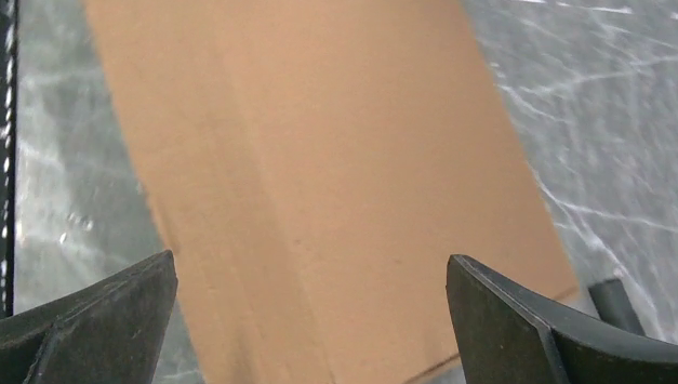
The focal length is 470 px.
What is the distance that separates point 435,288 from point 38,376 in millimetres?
218

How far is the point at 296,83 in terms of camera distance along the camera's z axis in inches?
10.58

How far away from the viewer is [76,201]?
282 mm

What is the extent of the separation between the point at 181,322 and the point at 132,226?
0.220ft

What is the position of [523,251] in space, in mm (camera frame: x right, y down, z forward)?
(118, 38, 301)

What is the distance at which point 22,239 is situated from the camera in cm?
26.7

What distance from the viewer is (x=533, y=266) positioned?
0.302 meters

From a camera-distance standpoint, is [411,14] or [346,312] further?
[411,14]

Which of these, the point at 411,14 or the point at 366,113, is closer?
the point at 366,113

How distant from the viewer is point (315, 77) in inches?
10.80

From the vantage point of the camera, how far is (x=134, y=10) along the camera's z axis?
0.250 m

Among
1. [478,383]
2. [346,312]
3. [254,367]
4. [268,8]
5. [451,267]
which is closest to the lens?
[478,383]

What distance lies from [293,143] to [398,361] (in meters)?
0.130

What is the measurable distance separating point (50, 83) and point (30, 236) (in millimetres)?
98

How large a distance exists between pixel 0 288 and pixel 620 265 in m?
0.460

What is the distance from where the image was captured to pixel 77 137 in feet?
0.955

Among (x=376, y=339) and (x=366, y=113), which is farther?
(x=366, y=113)

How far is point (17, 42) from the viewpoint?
0.967ft

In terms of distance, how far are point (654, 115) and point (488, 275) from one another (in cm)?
44.9

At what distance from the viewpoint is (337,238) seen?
252 millimetres

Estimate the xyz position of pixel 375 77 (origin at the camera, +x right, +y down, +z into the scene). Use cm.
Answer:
(2.2, -7.0, 29.0)

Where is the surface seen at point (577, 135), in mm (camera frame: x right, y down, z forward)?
(215, -50, 428)

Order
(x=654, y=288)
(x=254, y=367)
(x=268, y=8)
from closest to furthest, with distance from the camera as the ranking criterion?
(x=254, y=367), (x=268, y=8), (x=654, y=288)
